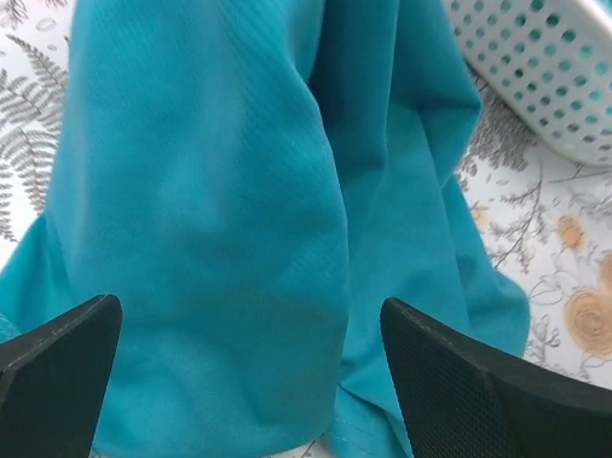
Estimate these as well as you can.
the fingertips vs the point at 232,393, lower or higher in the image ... Higher.
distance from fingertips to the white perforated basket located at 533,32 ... 23.0 centimetres.
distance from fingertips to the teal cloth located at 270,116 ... 6.6 centimetres.
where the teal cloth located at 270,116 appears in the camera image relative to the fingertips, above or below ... Above.
